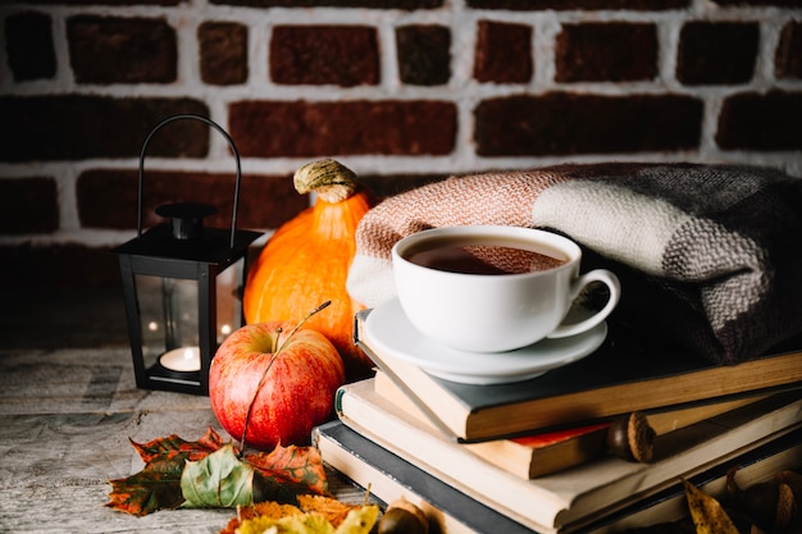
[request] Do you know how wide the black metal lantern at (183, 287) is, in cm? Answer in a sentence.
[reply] I'd say 8.8cm.
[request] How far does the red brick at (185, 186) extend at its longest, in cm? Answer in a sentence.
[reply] I make the red brick at (185, 186) about 21.2cm.
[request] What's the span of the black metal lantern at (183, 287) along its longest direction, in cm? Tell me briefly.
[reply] Best guess, 20.2cm.
